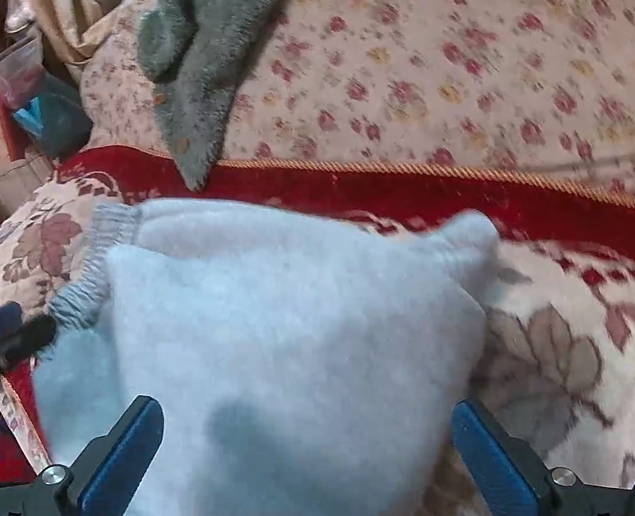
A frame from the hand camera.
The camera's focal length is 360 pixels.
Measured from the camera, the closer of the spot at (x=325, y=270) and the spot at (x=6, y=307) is the spot at (x=325, y=270).
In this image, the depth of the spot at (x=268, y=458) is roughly 0.12 metres.
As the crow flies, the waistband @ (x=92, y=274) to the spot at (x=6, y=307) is 0.09 metres.
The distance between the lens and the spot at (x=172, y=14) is 0.45 metres.
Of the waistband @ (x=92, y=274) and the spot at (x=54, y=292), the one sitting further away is the spot at (x=54, y=292).
